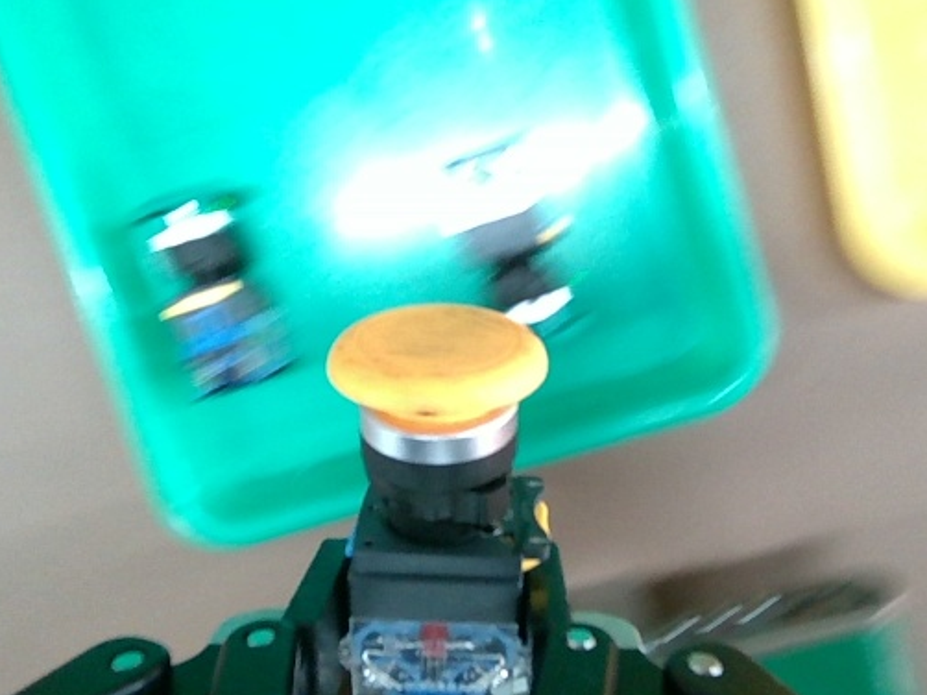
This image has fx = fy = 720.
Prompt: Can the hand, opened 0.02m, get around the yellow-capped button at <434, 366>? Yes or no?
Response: No

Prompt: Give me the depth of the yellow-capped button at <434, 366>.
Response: 13.0cm

